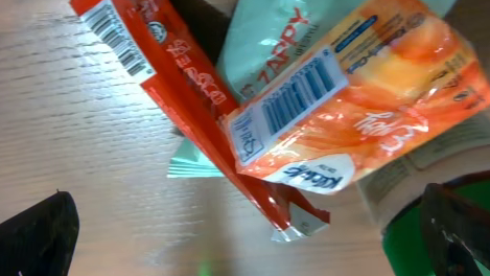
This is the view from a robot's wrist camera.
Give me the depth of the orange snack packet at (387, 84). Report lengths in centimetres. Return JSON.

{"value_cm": 9.0}

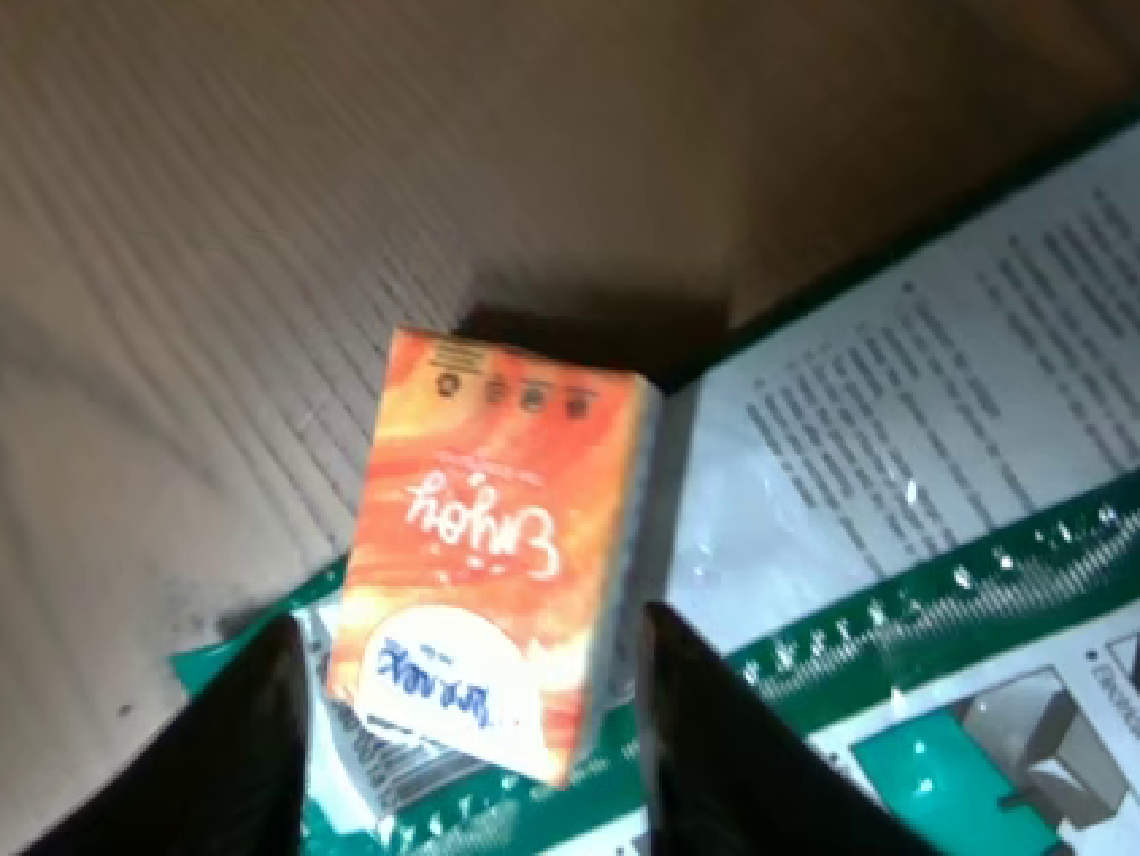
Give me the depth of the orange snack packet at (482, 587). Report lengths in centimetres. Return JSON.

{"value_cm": 15.9}

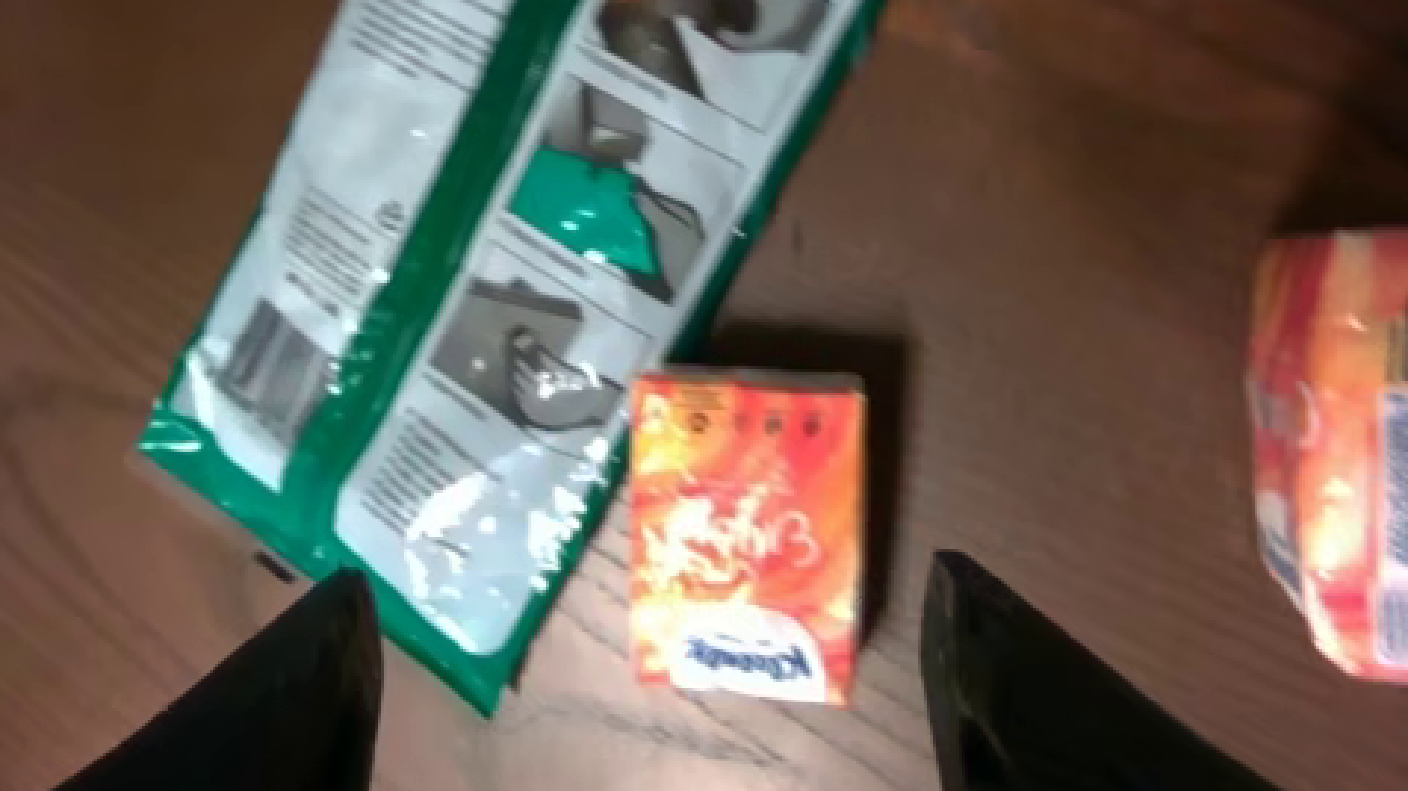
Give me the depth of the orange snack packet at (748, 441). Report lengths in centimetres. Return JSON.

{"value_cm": 21.2}

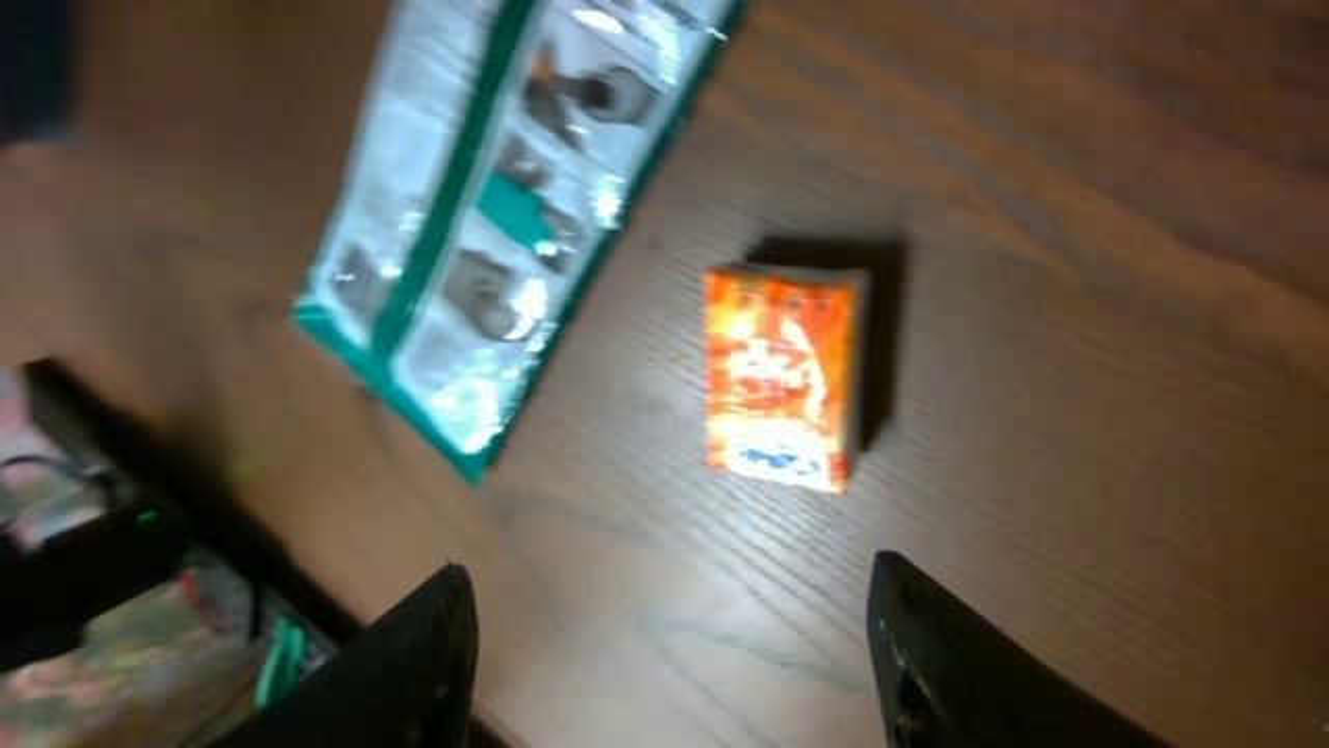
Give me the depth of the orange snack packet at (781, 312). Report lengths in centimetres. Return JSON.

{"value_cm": 21.9}

